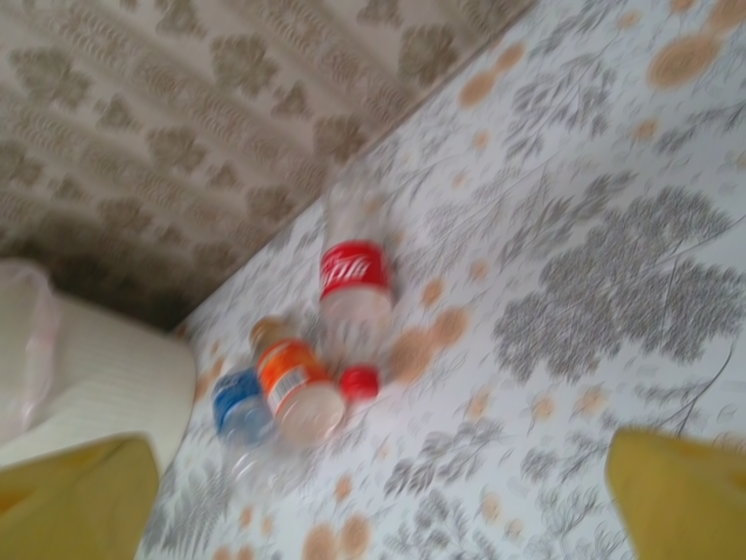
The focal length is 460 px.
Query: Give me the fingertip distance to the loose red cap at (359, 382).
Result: 253 millimeters
